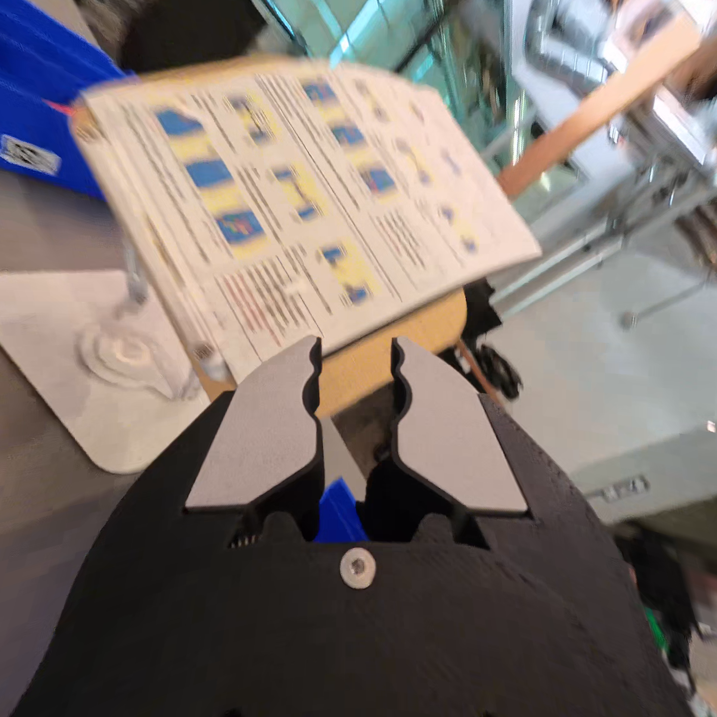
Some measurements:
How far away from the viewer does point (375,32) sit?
approx. 190.3 in
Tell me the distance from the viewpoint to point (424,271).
approx. 10.9 in
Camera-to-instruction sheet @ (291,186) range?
approx. 10.7 in
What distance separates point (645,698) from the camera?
approx. 1.6 in
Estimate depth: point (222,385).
approx. 8.6 in
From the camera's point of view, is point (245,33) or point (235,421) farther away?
point (245,33)
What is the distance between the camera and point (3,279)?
approx. 11.3 in
